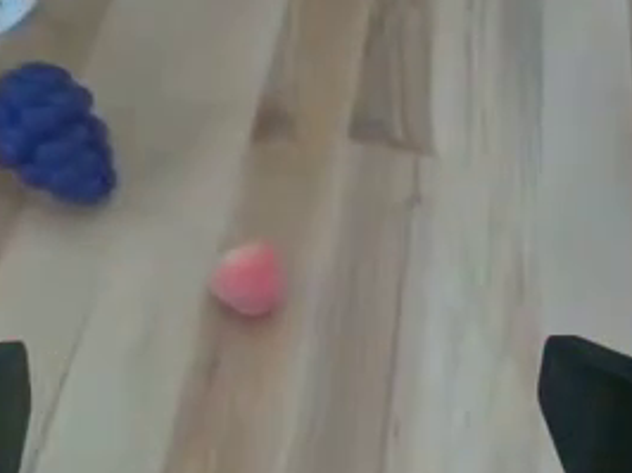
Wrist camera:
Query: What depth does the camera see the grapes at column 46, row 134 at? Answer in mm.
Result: I'd say 307 mm.
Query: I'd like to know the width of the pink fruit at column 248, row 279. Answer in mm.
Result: Around 28 mm, I'd say.
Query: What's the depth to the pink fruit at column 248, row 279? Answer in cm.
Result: About 29.1 cm.
